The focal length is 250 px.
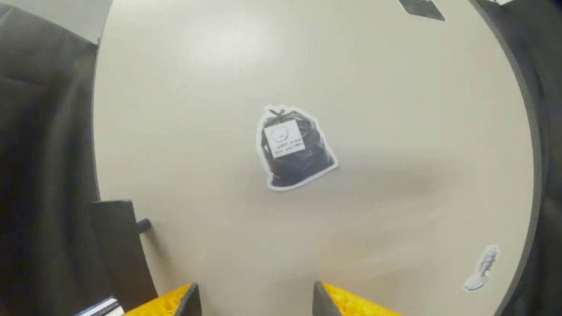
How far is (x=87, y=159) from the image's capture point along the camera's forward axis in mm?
679

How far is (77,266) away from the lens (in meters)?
0.507

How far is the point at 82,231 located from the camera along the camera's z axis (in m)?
0.579

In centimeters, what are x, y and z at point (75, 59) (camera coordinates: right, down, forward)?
(-77.0, -48.0, 65.3)

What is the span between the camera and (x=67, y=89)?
2.027 ft

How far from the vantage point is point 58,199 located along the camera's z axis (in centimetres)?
52.2

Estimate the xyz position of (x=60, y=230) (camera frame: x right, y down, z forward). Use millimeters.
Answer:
(-649, 220, 495)

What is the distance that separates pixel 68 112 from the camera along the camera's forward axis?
619 millimetres

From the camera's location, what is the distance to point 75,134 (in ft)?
2.108

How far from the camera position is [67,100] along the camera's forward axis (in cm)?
61.7

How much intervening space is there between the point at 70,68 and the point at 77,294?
89.9 centimetres

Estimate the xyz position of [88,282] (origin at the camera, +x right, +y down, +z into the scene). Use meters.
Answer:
(-0.605, 0.430, 0.519)

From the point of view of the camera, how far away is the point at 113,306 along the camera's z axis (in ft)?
1.275
